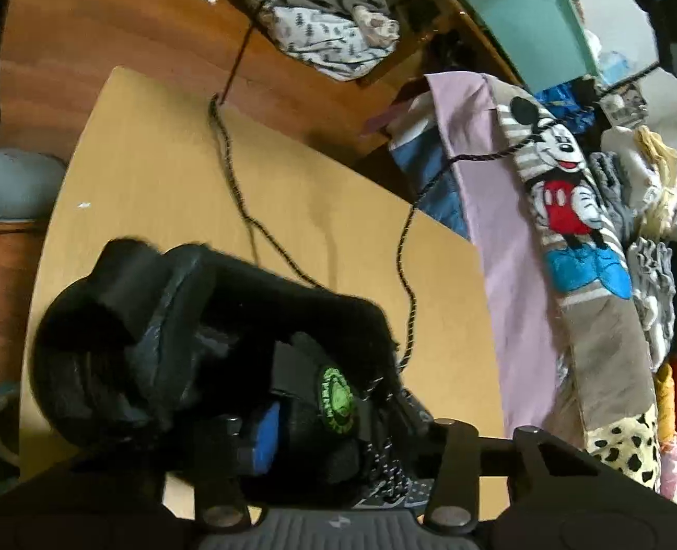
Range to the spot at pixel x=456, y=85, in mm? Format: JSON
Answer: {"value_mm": 602}
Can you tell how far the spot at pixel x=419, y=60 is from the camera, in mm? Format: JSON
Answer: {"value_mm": 1122}
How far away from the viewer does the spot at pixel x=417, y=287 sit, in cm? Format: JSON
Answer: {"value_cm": 39.1}
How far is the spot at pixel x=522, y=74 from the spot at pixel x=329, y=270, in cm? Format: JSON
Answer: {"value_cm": 121.9}
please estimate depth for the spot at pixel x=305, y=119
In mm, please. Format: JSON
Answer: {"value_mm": 903}
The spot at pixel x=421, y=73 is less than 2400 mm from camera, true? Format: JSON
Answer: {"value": true}
